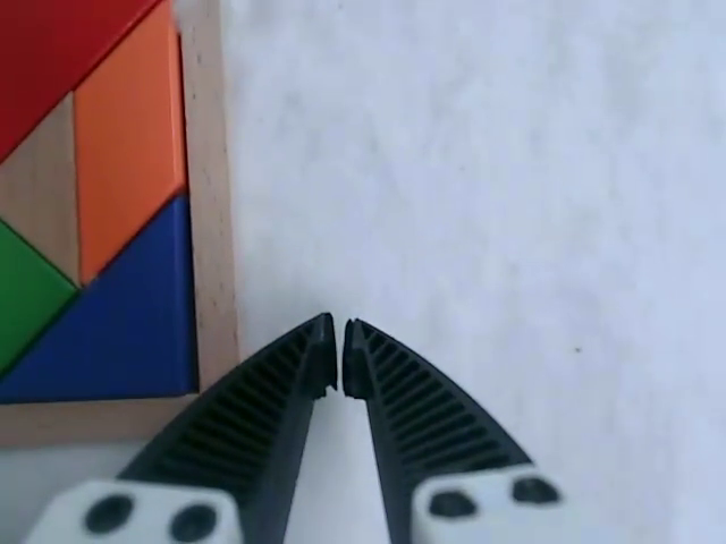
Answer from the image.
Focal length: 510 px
Distance (the blue triangle seen at <126, 329>, pixel <430, 158>): 0.087 m
measured distance pixel <439, 314> to pixel <205, 362>: 0.059 m
measured depth of the blue triangle seen at <126, 329>: 0.124 m
estimated 3D distance, pixel <634, 372> to pixel <564, 299>: 0.026 m
pixel <263, 479> → pixel <524, 342> length: 0.077 m
shallower of pixel <430, 158> and pixel <263, 479>: Pixel <263, 479>
distance camera to pixel <205, 362>: 0.124 m
